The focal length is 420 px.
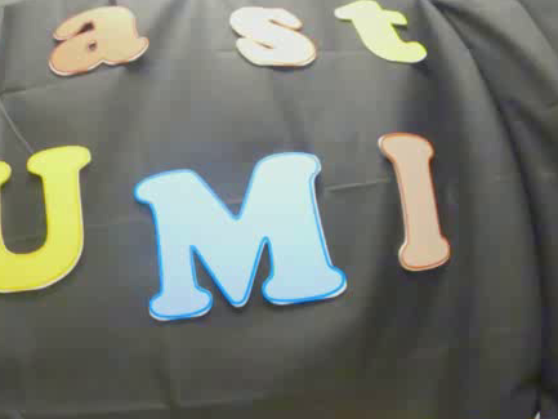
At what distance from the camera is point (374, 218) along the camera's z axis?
1021 millimetres

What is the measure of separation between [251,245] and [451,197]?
0.619 meters

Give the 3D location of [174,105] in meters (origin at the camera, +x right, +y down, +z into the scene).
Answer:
(-0.242, -0.304, 0.992)

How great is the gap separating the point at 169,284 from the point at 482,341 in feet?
2.896

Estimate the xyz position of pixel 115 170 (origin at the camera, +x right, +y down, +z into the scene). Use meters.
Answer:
(-0.366, -0.110, 0.894)

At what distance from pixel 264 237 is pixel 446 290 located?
524 mm

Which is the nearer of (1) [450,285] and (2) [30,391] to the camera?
(2) [30,391]

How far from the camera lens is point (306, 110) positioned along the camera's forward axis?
1079 mm

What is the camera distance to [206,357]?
821mm

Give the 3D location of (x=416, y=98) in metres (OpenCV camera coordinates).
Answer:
(0.448, -0.400, 1.208)

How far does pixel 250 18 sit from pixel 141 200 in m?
0.739

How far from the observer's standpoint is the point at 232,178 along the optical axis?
0.980m

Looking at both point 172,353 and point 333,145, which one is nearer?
point 172,353

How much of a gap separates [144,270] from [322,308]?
414mm

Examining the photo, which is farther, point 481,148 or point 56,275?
point 481,148

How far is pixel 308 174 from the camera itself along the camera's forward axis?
1.013 m

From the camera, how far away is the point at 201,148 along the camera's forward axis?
0.978m

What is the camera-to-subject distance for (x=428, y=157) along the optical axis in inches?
44.24

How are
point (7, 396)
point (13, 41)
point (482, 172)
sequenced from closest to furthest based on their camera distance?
point (7, 396), point (13, 41), point (482, 172)

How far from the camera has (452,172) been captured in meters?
1.157

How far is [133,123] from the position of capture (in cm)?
94.4

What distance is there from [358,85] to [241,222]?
60.1 centimetres

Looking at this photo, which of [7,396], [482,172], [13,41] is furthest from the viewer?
[482,172]
